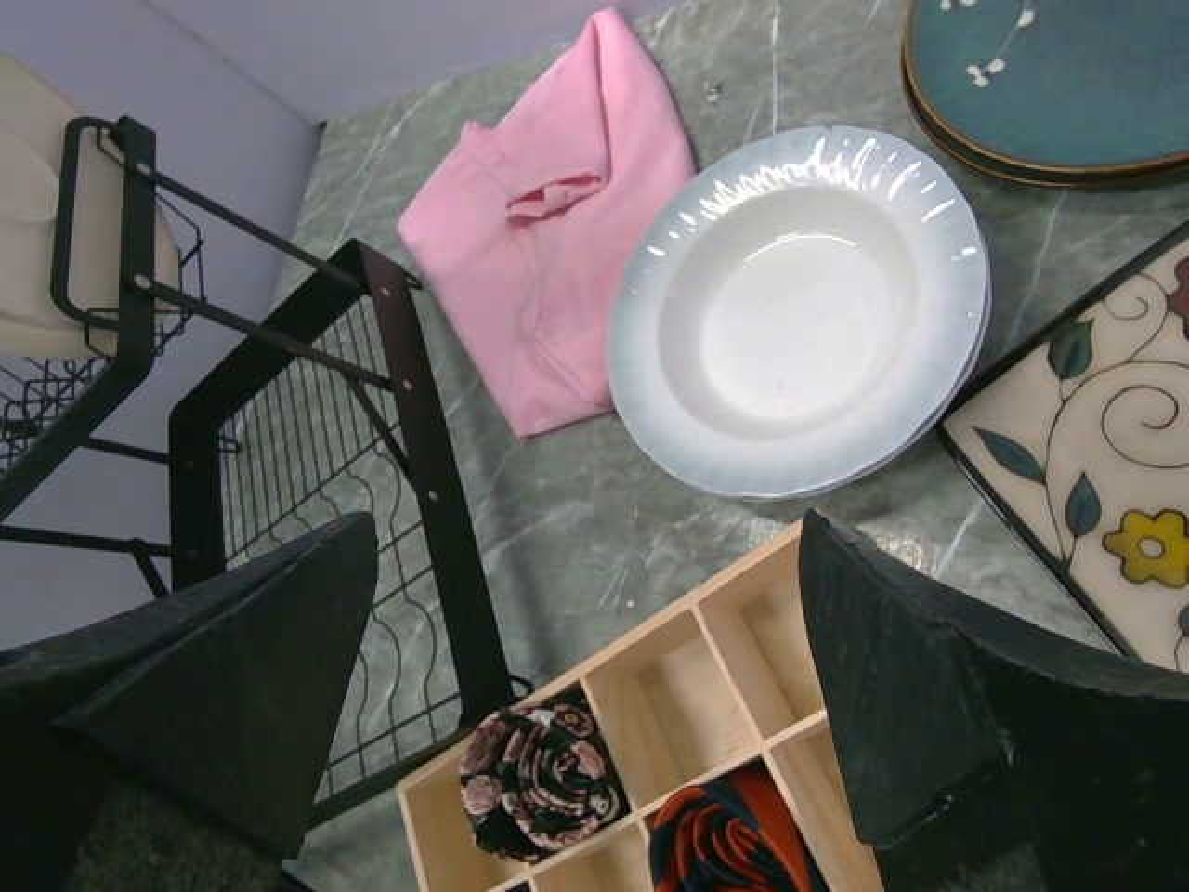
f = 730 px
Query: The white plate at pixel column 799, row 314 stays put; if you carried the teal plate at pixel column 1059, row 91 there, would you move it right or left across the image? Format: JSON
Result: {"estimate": "left"}
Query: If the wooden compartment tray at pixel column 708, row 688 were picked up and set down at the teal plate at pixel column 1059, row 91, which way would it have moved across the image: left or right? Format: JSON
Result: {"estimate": "right"}
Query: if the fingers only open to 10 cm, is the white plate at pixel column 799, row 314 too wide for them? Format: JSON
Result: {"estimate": true}
